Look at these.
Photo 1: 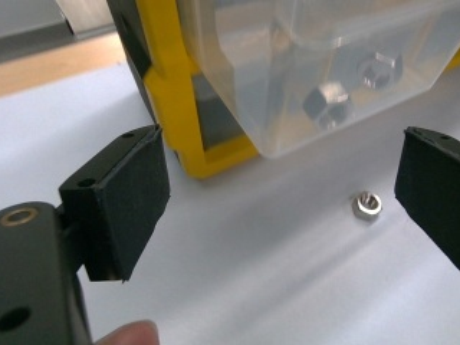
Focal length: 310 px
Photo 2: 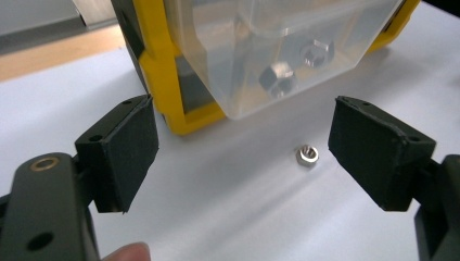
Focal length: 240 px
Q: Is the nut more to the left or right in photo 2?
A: Right
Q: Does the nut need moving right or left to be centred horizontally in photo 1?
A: Left
